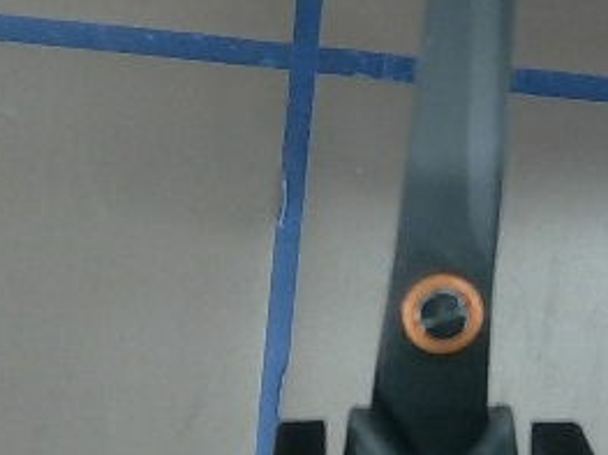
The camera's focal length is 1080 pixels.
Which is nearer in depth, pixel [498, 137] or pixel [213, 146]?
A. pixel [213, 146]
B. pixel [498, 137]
B.
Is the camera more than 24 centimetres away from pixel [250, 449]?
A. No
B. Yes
B.
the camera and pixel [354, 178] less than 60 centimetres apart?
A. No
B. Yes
B.
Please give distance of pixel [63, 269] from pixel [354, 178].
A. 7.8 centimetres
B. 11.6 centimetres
B.
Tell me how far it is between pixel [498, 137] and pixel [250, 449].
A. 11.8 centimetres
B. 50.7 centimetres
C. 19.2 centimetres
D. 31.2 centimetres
D.
